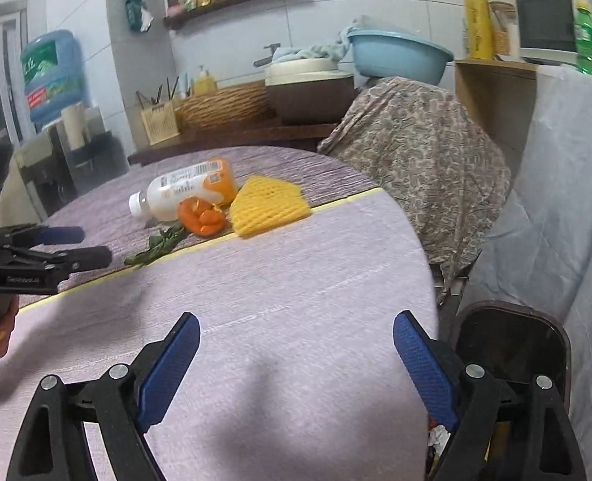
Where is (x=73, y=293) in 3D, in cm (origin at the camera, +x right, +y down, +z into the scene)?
(-26.0, 6.2, 24.0)

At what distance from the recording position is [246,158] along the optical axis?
1.653 ft

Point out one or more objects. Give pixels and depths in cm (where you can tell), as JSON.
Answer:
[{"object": "bottle", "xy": [188, 188], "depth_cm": 30.7}, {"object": "peel", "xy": [202, 217], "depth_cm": 28.6}, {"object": "leaf", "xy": [157, 246], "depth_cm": 27.7}, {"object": "brown trash bin", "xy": [516, 345], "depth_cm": 32.6}, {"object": "net", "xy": [269, 210]}]

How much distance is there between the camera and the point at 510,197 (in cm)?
50.4

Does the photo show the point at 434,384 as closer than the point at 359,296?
Yes

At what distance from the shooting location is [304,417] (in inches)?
5.19

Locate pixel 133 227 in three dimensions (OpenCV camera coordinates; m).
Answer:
(-0.234, -0.019, 0.348)

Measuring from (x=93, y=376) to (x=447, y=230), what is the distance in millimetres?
905

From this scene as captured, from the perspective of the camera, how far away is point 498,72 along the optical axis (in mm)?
730

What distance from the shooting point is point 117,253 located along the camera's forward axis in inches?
11.68

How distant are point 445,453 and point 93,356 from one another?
0.25 metres

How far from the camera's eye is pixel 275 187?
0.33 m

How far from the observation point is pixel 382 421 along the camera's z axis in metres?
0.12

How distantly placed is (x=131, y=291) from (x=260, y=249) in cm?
13.9

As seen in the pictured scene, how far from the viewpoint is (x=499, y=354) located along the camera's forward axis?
355 mm

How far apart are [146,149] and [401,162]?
898 mm

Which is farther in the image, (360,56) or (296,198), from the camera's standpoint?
(360,56)
